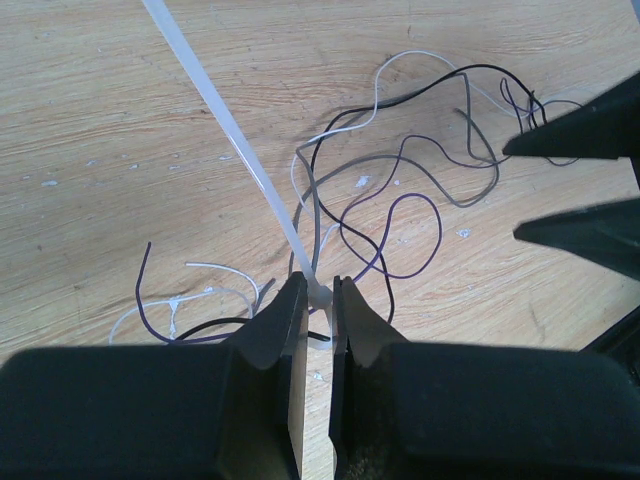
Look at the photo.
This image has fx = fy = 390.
Where along the depth axis is pixel x=76, y=329, counting from the camera? [centimeters] Digits only.
24.9
Which is closer: pixel x=381, y=244, pixel x=280, y=415?
pixel x=280, y=415
From this vantage point, how far off is pixel x=219, y=321? [centimeters] Digits only.
28.3
Roughly how far is pixel x=295, y=269 from pixel x=381, y=244 in the actual scene? [centimeters] Digits only.
8.2
Pixel x=71, y=278 is it farther from camera than pixel x=347, y=262? True or false?
false
